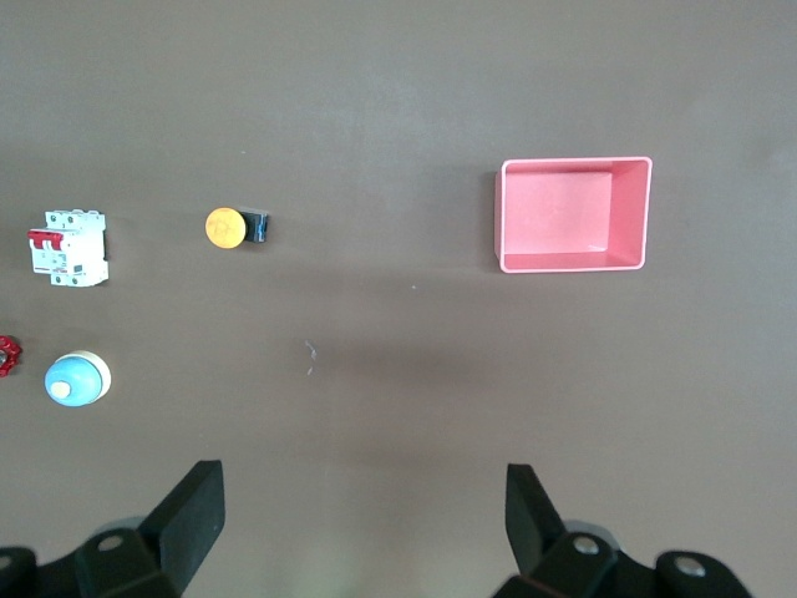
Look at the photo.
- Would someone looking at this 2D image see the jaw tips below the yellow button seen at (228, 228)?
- Yes.
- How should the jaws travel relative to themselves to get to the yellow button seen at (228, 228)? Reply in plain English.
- To get to the yellow button seen at (228, 228): 6.0 in left, 3.7 in up and 12.4 in forward.
